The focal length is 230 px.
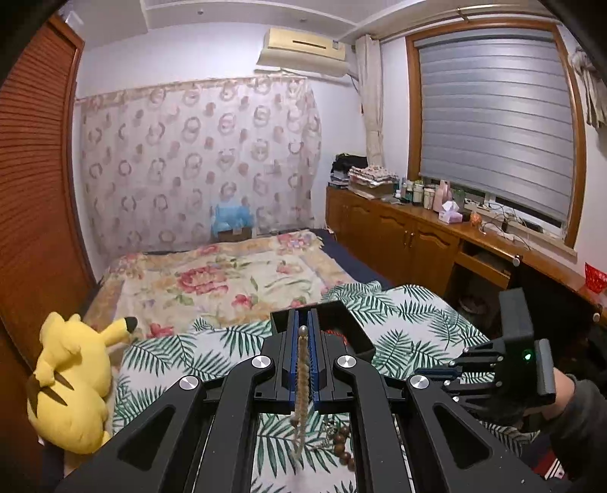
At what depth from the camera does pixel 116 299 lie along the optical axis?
0.806 metres

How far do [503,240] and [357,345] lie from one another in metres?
1.353

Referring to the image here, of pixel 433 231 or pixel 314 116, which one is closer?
pixel 433 231

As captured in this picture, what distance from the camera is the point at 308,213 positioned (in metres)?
2.351

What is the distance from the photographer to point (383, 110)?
6.212ft

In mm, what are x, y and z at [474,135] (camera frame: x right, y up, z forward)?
(1285, 924, 1219)

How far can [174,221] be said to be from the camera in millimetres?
1864

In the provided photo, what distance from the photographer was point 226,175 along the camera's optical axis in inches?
76.16

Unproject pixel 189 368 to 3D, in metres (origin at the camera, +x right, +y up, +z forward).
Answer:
(-0.185, -0.179, 0.316)

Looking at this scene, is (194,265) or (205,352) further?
(194,265)

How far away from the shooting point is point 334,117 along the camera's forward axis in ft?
6.830

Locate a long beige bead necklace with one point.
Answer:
(301, 390)

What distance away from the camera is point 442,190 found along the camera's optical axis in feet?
4.552

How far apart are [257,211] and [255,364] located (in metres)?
2.189

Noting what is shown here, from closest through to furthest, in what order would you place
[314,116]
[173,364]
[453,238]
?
[173,364] < [453,238] < [314,116]

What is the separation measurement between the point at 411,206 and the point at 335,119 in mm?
1232

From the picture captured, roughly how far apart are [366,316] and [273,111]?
81.33 inches

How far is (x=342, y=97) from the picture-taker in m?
2.025
